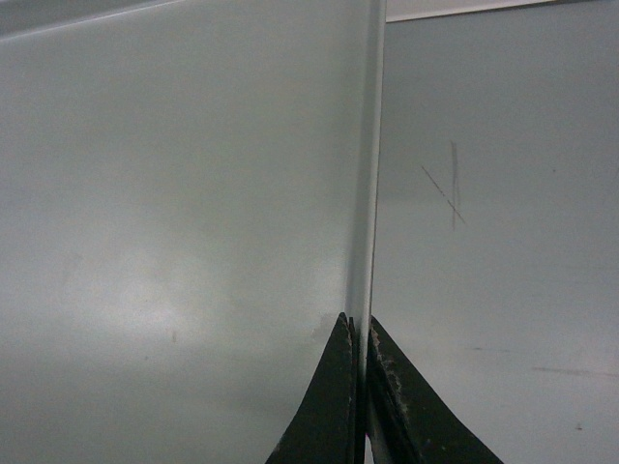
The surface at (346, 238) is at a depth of 117 millimetres.
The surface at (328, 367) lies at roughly 78 millimetres from the camera.
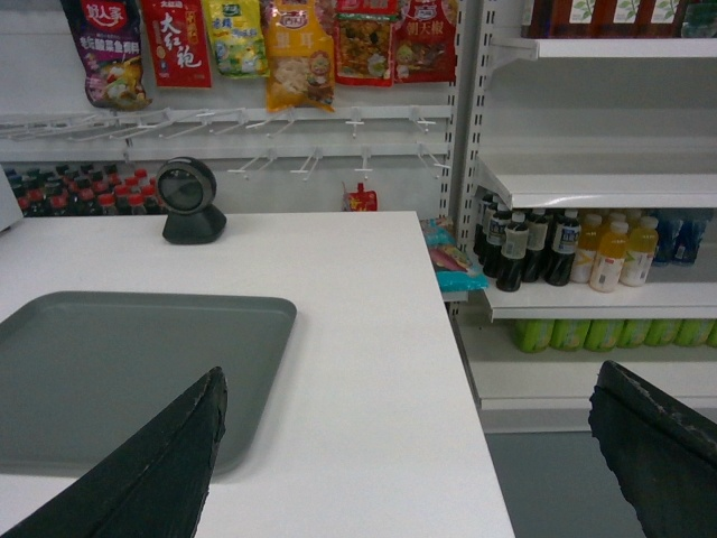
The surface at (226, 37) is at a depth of 1051 millimetres.
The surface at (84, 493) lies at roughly 65 millimetres from the camera.
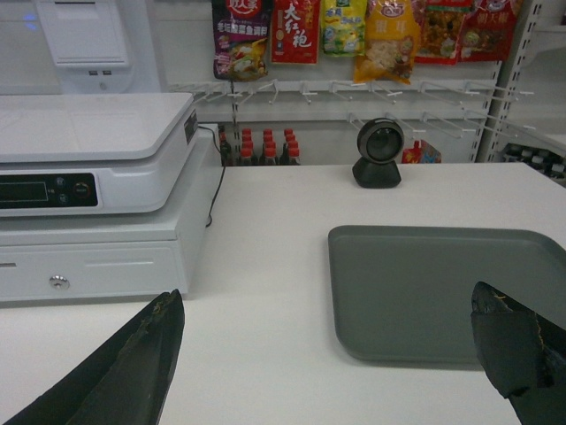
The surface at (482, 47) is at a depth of 1086 millimetres.
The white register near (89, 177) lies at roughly 362 millimetres from the camera.
